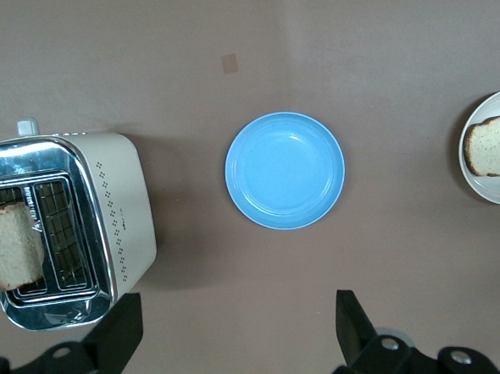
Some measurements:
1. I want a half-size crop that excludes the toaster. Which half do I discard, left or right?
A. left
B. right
A. left
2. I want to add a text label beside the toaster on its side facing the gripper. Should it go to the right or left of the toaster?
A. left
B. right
B. right
